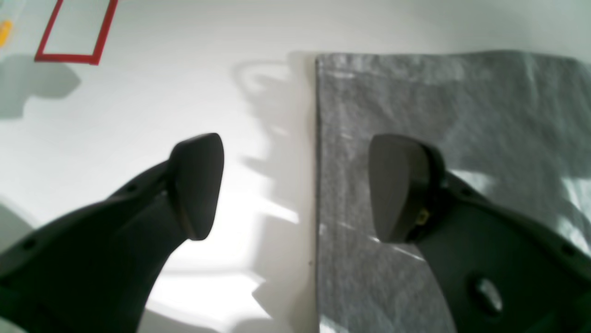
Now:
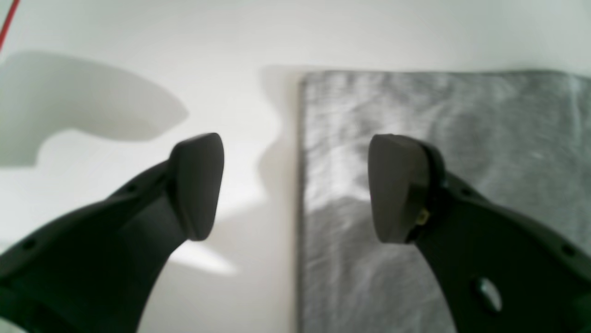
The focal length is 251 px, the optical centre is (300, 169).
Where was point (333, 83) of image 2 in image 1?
[338, 65]
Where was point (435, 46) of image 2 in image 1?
[417, 38]
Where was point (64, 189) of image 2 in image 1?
[159, 128]
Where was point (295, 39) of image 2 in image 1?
[316, 34]
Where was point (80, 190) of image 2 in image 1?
[169, 128]
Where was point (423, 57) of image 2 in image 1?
[408, 45]
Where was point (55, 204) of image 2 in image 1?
[152, 137]
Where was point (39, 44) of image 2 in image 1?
[150, 38]
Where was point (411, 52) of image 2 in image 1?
[399, 42]
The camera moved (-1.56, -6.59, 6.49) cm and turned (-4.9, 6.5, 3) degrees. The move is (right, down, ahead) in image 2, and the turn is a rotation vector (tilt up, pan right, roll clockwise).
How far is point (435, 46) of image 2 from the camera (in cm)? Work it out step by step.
Same point in image 1: (417, 38)
Lens distortion: small
Corrected for the turn = (417, 38) rotated by (4.9, -6.5, -3) degrees = (381, 11)
Disparity in x = 381 − 435 = -54 px
Pixels from centre = 381 − 300 = 81 px
Depth = (focal length × move right − pixels from centre × move ahead) / disparity = (251 × (-1.56) − 81 × 6.49) / (-54) = (-391.56 − 525.69) / (-54) = -917.25 / (-54) = 17.0 cm
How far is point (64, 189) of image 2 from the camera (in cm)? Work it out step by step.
Same point in image 1: (159, 128)
Lens distortion: small
Corrected for the turn = (159, 128) rotated by (4.9, -6.5, -3) degrees = (113, 111)
Disparity in y = 111 − 189 = -78 px
Pixels from centre = 111 − 169 = -58 px
Depth = (focal length × move down − pixels from centre × move ahead) / disparity = (251 × (-6.59) − (-58) × 6.49) / (-78) = (-1654.09 − (-376.42)) / (-78) = -1277.67 / (-78) = 16.4 cm
